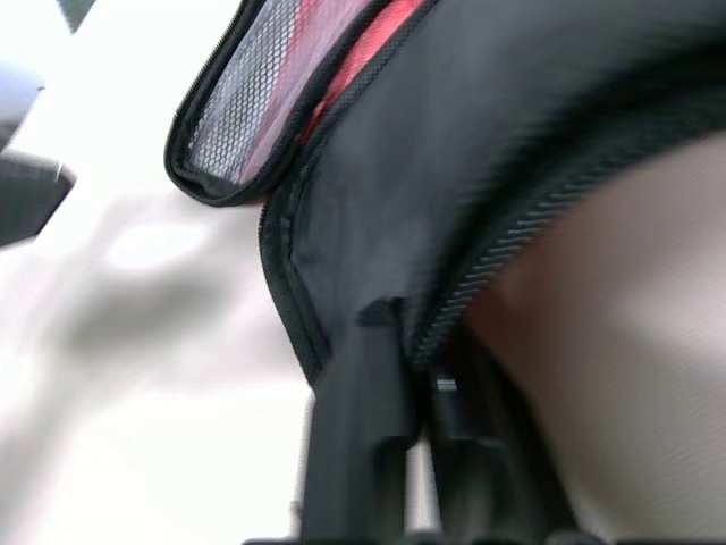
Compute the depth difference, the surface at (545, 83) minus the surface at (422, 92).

approx. -28 mm

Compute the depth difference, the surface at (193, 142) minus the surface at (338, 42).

approx. 42 mm

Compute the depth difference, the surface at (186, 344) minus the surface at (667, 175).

approx. 78 mm

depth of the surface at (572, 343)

approx. 104 mm

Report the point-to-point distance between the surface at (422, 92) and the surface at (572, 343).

approx. 71 mm

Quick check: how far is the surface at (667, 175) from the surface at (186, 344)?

approx. 171 mm

